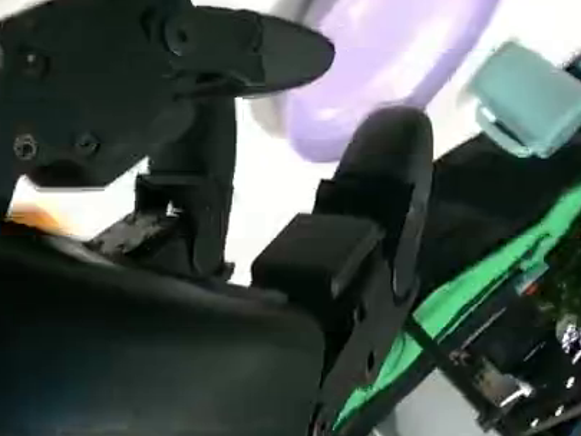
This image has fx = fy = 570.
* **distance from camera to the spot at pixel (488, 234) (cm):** 93
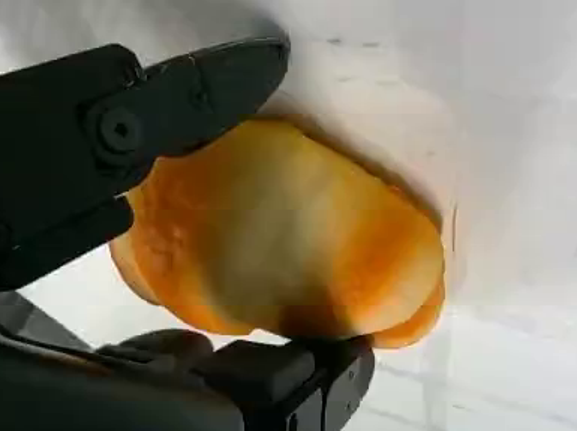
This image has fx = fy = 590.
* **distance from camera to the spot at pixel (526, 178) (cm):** 14
